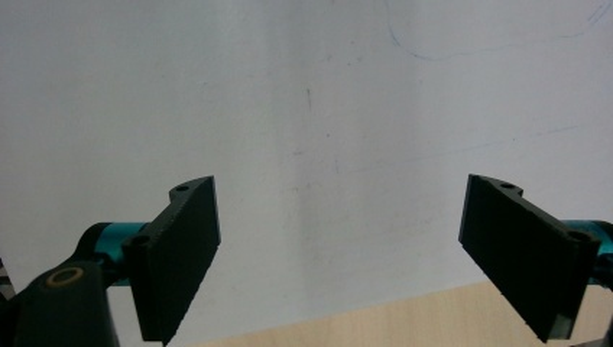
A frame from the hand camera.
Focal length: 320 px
distance from camera to the spot at (x=561, y=91) (mm): 249
additional distance the spot at (x=495, y=77) beyond the spot at (x=195, y=51) (mm): 32
straight-line distance the spot at (x=561, y=91) to the spot at (x=495, y=77) (mm): 61
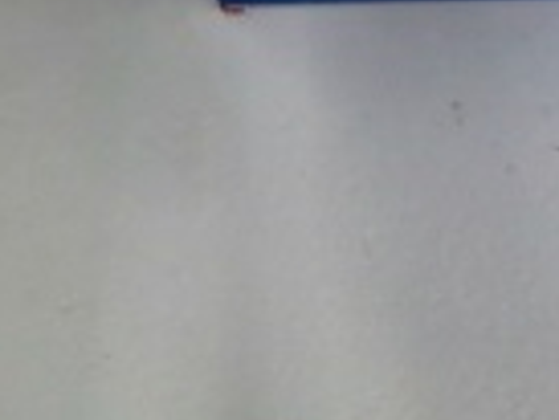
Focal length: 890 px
distance from camera to the spot at (x=283, y=132) (mm): 310
straight-line distance the spot at (x=507, y=148) to the spot at (x=283, y=132) (mm): 76
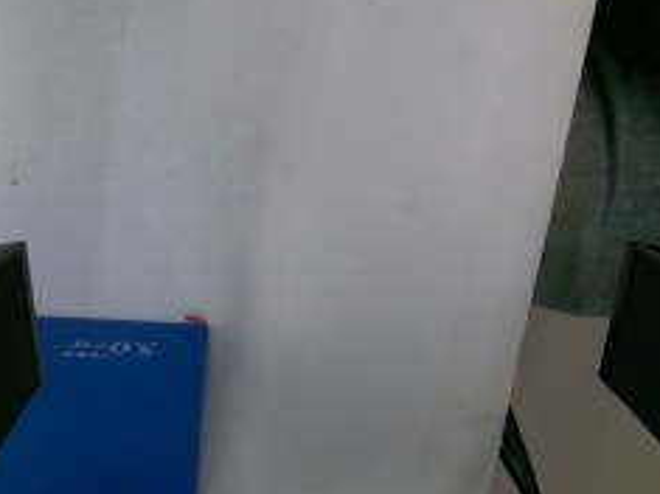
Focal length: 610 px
distance from camera to the spot at (x=518, y=108) (mm): 257
straight-line distance the spot at (x=658, y=447) to the spot at (x=394, y=116) (mm): 1120
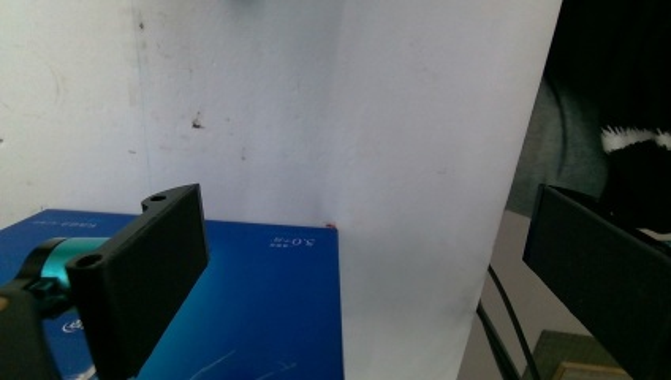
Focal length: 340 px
distance from camera to the spot at (x=60, y=83) (mm): 254
straight-line distance the spot at (x=8, y=206) to the spot at (x=456, y=250) (mm): 386
